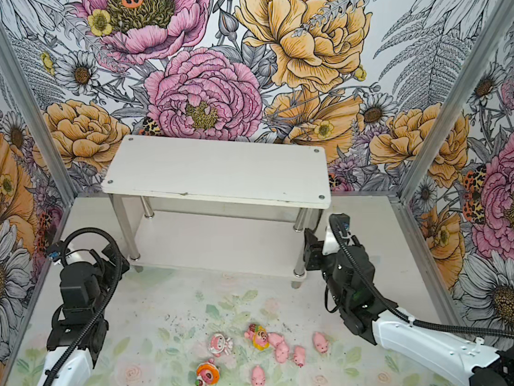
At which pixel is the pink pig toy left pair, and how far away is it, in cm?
(281, 351), 85.3 cm
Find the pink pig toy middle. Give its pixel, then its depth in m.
(300, 352), 0.877 m
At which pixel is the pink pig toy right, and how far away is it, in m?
(320, 341), 0.883 m
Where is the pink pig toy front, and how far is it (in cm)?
(258, 377), 82.3 cm
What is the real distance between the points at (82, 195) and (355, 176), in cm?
96.7
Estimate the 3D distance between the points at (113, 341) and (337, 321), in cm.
59.0
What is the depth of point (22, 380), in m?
0.83
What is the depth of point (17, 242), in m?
0.95
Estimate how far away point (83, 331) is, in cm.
55.0
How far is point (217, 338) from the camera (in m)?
0.87
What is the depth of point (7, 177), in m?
0.91
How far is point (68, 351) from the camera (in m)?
0.53
